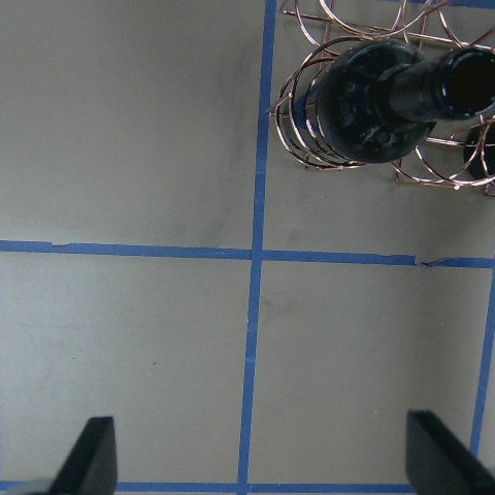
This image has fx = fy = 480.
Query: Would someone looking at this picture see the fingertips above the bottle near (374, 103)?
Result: no
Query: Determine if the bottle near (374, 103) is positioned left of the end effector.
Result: no
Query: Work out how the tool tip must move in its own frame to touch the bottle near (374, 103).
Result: right by 7.0 centimetres / up by 12.7 centimetres / forward by 10.9 centimetres
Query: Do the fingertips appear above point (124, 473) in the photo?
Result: yes
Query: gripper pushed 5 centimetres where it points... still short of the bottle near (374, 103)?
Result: yes
